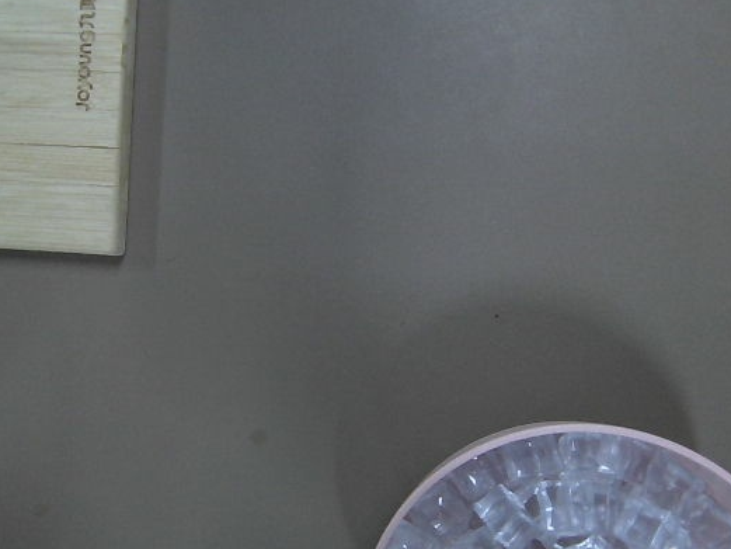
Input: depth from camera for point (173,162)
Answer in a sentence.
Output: The range from the camera to point (173,162) is 39.6cm.
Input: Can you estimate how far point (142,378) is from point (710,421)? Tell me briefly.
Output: Straight-line distance, point (710,421) to point (142,378): 33.7cm.
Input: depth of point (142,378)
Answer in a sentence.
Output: The distance from the camera to point (142,378) is 40.2cm.
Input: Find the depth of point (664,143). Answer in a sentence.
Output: From the viewpoint of this photo, point (664,143) is 37.5cm away.
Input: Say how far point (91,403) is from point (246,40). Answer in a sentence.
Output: The distance separating point (91,403) and point (246,40) is roughly 24.7cm.
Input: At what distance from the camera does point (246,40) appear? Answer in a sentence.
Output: Seen from the camera, point (246,40) lies at a depth of 39.1cm.
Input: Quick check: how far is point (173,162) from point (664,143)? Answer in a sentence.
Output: Measured point to point, point (173,162) and point (664,143) are 28.8cm apart.
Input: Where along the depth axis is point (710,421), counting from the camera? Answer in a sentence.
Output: Point (710,421) is at a depth of 37.6cm.
